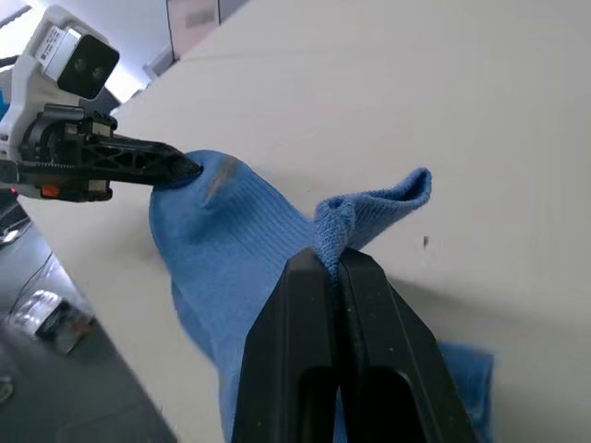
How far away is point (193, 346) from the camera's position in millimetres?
212

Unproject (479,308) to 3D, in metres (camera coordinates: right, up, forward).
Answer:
(0.082, -0.040, 0.159)

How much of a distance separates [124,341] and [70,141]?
0.135 m

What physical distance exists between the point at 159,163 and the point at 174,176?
0.012 metres

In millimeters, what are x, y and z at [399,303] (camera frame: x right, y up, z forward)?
(20, -16, 68)

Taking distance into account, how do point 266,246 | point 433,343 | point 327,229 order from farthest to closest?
point 266,246 → point 327,229 → point 433,343

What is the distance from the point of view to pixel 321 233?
8.5 centimetres

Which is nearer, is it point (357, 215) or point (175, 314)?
point (357, 215)

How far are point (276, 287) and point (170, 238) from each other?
155 millimetres

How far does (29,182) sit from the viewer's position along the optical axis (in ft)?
0.706

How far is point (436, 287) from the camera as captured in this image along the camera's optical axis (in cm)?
17.4

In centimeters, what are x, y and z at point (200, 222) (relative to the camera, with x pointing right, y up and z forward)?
(-5.3, -0.2, 20.2)

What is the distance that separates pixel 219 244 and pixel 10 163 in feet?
0.454

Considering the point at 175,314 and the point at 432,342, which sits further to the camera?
the point at 175,314

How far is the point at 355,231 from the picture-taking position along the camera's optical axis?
9.4 cm

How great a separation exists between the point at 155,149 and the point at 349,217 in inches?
6.67

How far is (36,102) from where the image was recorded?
0.220m

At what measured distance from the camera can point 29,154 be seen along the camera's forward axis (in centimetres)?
20.8

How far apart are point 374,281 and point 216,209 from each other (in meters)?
0.142

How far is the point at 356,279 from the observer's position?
7.3cm

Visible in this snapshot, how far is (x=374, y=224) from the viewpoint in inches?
3.73

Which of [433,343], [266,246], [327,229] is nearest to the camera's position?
[433,343]

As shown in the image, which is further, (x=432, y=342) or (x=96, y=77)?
(x=96, y=77)
